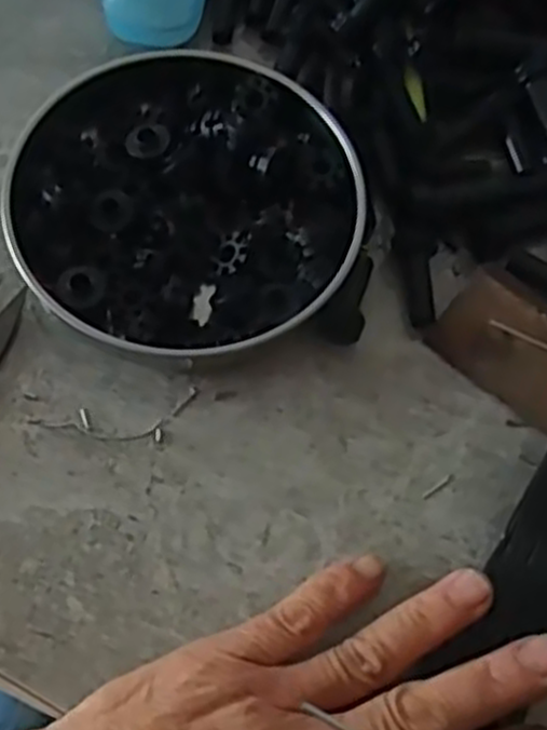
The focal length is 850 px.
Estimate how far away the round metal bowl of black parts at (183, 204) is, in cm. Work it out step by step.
Edge pixels: (0, 204), (368, 204)
Physical size ≈ 15.0 cm
Size in the image = 368 − 0 = 368 px
Distance from the camera = focal length × physical size ÷ size in the image = 850 × 15.0 ÷ 368 = 34.6 cm
